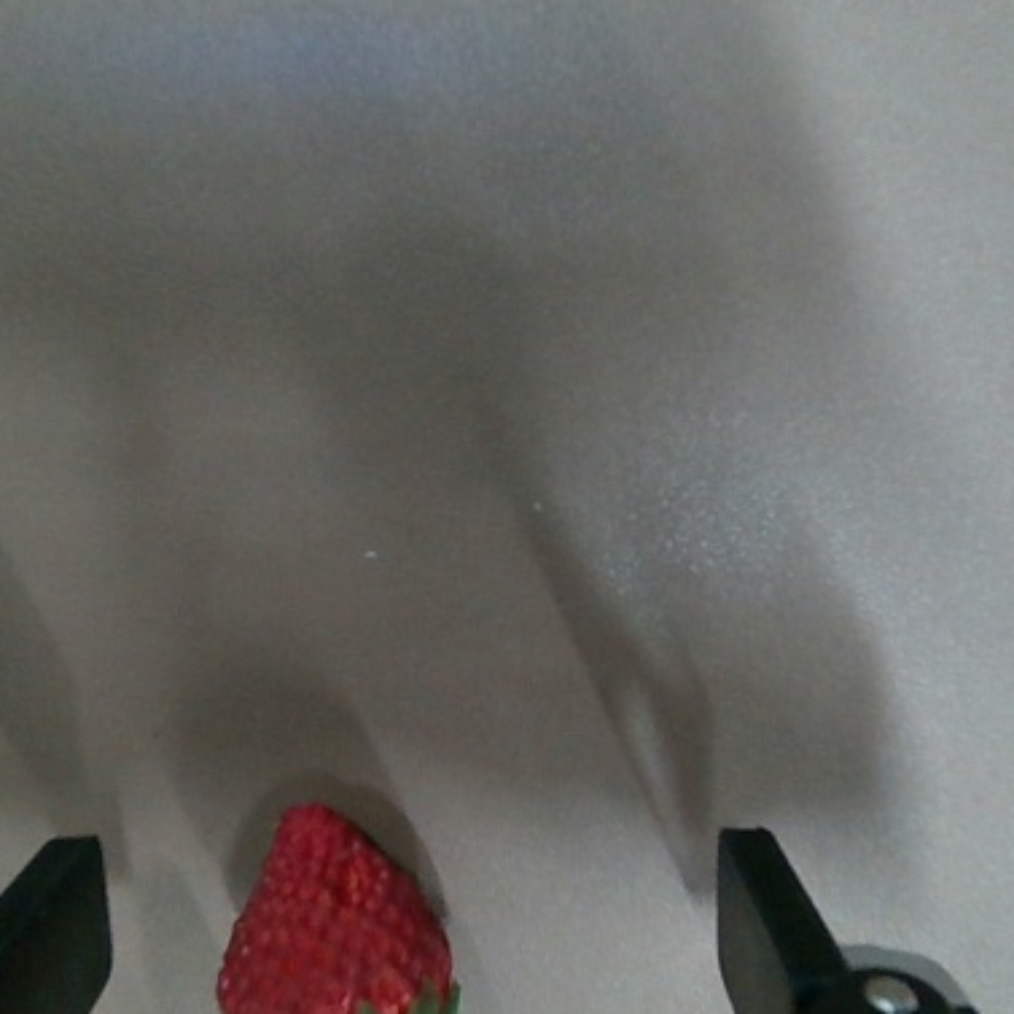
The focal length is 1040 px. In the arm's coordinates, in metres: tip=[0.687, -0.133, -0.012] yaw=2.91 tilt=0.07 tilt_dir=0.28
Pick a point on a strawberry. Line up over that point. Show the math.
Strawberry: at (334, 977)
Spot straight below the gripper: (414, 891)
Error right in the image ≈ -0.008 m
Error up in the image ≈ 0.002 m
Image right, in the arm's axes = (cos(yaw), sin(yaw)) = (cos(2.91), sin(2.91)) = (-0.973, 0.230)
Image up, in the arm's axes = (-sin(yaw), cos(yaw)) = (-0.230, -0.973)
Move = error right × image right + error up × image up = -0.008 × (-0.973, 0.230) + 0.002 × (-0.230, -0.973) = (0.007, -0.004) m
Goal = tip + move = (0.687, -0.133) + (0.007, -0.004) = (0.694, -0.137) m
Distance to move = √(0.007² + (-0.004)²) = 0.008 m
Lined up before moving (within 0.02 m)? 0.008 < 0.02, so yes
